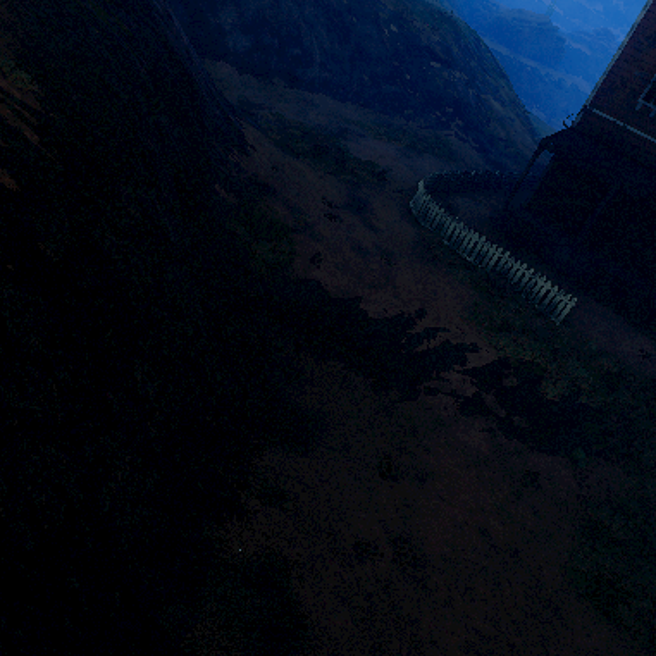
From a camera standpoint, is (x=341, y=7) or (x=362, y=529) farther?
(x=341, y=7)

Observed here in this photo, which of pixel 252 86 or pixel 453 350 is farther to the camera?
pixel 252 86

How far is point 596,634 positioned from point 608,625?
1.69 feet

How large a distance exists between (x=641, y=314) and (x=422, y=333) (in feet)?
34.0

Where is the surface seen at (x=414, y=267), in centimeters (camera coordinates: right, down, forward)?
(270, -179, 1784)

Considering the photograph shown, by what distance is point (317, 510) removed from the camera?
10871mm

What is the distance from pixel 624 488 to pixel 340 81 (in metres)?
27.5

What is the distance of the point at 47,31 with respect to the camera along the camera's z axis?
35.3 ft

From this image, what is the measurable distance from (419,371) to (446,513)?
13.9 feet

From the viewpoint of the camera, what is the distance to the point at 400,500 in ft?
39.2

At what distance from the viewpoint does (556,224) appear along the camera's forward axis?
23.0 m

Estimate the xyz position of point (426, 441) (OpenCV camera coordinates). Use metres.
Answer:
(2.45, 2.91, 13.63)

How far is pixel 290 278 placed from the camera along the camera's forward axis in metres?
15.4

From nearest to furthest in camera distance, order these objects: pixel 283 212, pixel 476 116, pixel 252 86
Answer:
pixel 283 212
pixel 252 86
pixel 476 116

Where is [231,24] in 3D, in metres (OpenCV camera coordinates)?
(-4.91, -15.03, 29.73)

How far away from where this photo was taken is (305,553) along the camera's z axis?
32.5 ft

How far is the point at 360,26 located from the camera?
36.2m

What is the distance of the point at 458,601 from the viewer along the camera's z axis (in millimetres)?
10201

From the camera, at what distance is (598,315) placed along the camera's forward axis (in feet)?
65.1

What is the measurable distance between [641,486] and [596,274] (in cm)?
876

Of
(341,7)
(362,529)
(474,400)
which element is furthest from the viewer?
(341,7)

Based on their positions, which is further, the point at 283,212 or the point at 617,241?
the point at 617,241

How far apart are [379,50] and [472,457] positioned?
99.4 feet
